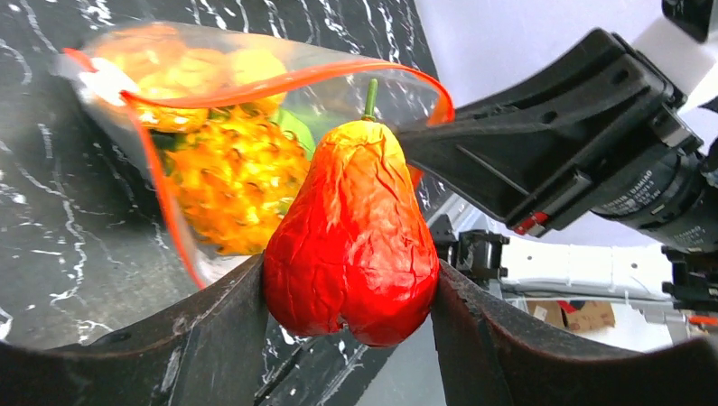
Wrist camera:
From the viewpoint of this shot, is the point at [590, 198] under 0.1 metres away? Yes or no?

No.

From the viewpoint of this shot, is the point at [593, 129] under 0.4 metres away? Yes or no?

Yes.

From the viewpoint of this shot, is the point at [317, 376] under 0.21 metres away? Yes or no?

No.

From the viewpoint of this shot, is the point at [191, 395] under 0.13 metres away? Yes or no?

Yes.

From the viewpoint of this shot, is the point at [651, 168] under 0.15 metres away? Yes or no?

No.

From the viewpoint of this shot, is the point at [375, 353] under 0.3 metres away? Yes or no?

No.

